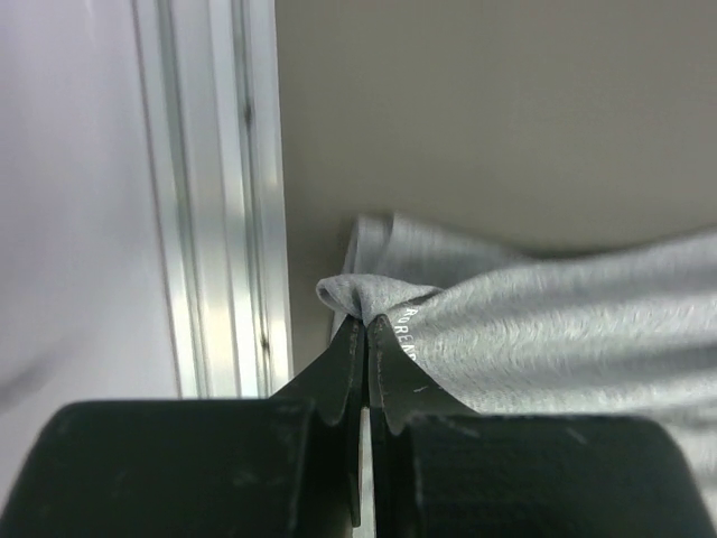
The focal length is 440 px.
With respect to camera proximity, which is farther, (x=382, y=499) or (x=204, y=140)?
(x=204, y=140)

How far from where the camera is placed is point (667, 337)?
243mm

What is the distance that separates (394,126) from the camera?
0.206 m

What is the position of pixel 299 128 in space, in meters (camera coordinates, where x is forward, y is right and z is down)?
(0.202, -0.030, -0.065)

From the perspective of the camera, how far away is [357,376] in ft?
0.305

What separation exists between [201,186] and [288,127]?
0.068m

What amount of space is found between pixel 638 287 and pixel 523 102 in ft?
0.392

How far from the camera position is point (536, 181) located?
0.223m

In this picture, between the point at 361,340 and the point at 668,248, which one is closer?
the point at 361,340

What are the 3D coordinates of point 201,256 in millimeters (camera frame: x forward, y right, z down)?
(253, -95, -8)

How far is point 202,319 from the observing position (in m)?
0.264

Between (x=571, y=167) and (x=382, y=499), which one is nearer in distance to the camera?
(x=382, y=499)

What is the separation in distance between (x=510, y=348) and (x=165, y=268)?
197 millimetres

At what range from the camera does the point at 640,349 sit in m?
0.242

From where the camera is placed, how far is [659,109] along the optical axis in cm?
22.3

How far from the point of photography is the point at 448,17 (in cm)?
19.8

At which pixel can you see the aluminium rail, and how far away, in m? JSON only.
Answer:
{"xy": [213, 191], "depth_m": 0.234}

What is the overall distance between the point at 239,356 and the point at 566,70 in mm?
225
